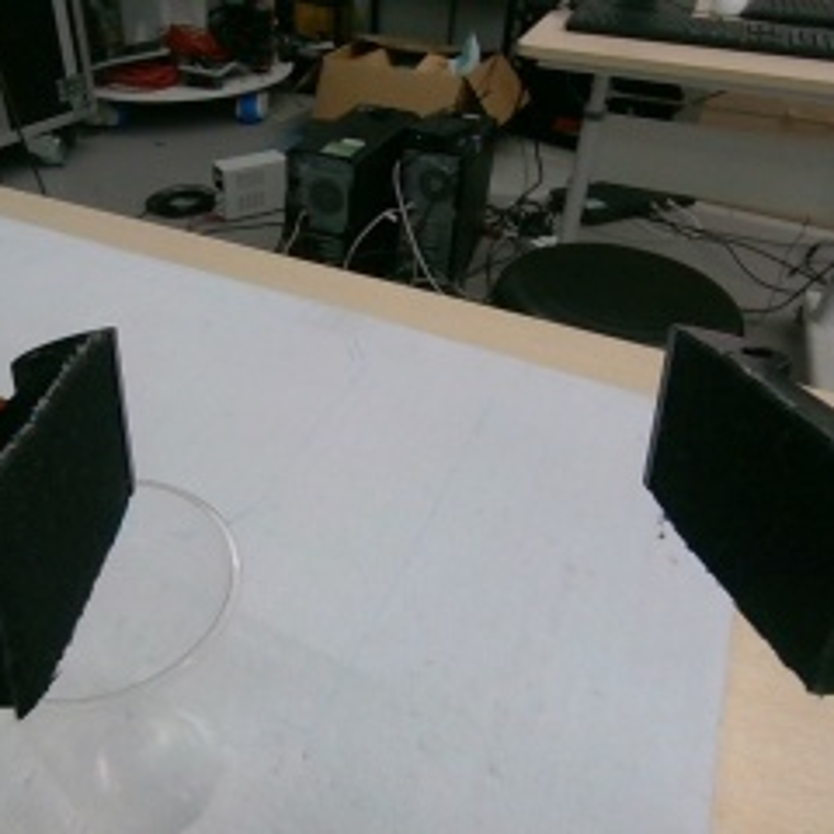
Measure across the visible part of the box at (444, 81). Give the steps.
Real size ≈ 70.6 cm
Edge pixels: (321, 79), (519, 83)
Size in the image = √((519 − 321)² + (83 − 79)²) = 198 px
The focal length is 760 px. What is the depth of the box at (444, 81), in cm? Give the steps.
Distance from the camera = focal length × real size / size in the image = 760 × 70.6 / 198 = 271.0 cm
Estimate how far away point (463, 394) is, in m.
0.40
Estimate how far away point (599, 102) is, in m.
1.61
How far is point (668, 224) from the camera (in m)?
2.30
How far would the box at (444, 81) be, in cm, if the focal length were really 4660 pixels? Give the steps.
Distance from the camera = focal length × real size / size in the image = 4660 × 70.6 / 198 = 1661.6 cm
